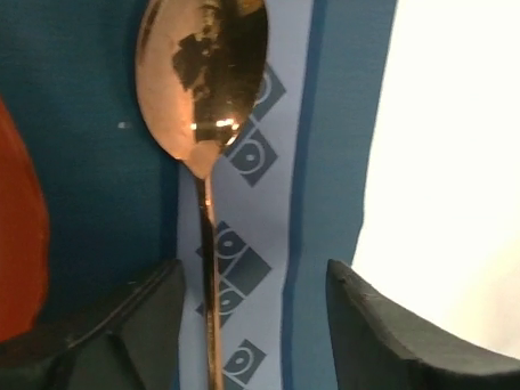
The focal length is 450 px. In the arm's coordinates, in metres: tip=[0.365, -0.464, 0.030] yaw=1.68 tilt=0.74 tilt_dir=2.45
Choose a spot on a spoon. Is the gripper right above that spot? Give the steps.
Spoon: at (203, 34)
Going straight down, the gripper lands at: (231, 249)
Error right in the image ≈ -0.012 m
Error up in the image ≈ 0.072 m
Image right, in the arm's axes = (cos(yaw), sin(yaw)) = (cos(1.68), sin(1.68)) = (-0.109, 0.994)
Image up, in the arm's axes = (-sin(yaw), cos(yaw)) = (-0.994, -0.109)
Move = error right × image right + error up × image up = -0.012 × (-0.109, 0.994) + 0.072 × (-0.994, -0.109) = (-0.070, -0.020) m
New position = tip + move = (0.365, -0.464) + (-0.070, -0.020) = (0.295, -0.484) m
Distance to move = √((-0.070)² + (-0.020)²) = 0.073 m
Lined up (within 0.02 m)? 0.073 ≥ 0.02, so no
